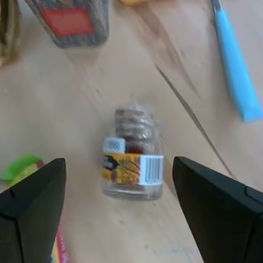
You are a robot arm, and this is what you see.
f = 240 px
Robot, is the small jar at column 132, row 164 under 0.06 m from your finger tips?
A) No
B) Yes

B) Yes

